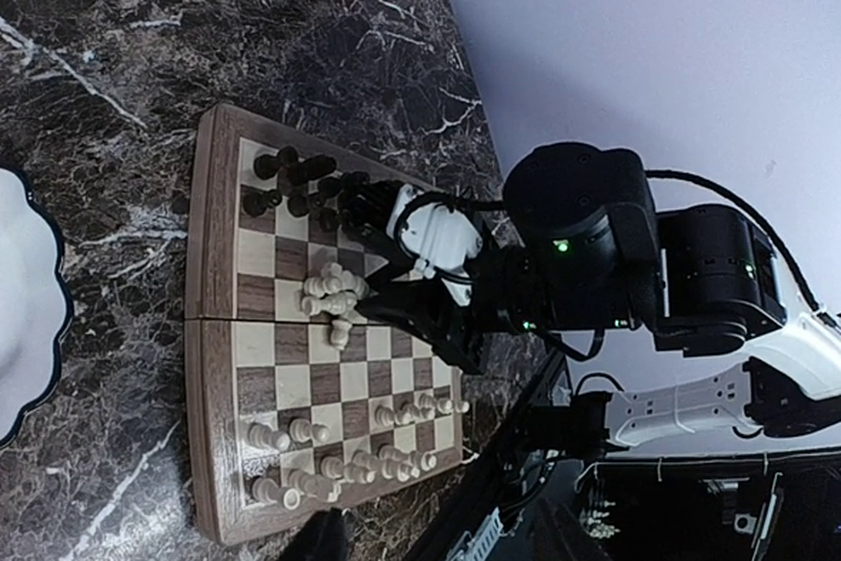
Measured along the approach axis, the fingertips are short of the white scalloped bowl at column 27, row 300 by 10 centimetres.
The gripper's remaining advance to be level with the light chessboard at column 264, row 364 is 19 centimetres.
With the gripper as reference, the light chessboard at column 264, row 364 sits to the left.
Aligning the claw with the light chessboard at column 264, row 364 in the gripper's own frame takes 11 centimetres to the left and 9 centimetres down.
